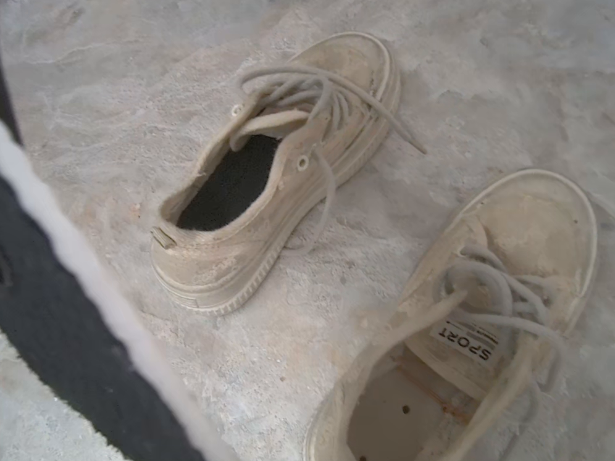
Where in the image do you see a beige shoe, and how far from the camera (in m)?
(444, 366), 0.248 m

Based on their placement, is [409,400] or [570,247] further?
[570,247]

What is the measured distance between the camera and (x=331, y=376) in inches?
11.46

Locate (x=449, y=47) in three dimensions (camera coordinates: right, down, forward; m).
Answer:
(0.126, -0.152, 0.396)

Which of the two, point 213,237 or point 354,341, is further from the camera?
point 354,341

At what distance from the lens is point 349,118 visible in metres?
0.31

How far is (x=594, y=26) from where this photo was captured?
1.288 ft

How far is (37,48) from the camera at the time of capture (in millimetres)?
447

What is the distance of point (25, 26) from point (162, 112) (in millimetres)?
221

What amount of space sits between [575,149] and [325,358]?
0.830 feet

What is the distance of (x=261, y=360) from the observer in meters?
0.30

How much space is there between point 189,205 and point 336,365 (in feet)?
0.48

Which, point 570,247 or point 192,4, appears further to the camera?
point 192,4

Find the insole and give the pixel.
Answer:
[92,276]

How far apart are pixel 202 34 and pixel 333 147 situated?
228mm

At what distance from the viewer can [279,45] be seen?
417 mm

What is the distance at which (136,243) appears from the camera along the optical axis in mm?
342

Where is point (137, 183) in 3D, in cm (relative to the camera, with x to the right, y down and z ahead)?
(-15.4, -3.8, 36.7)

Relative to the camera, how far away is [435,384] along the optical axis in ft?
0.84
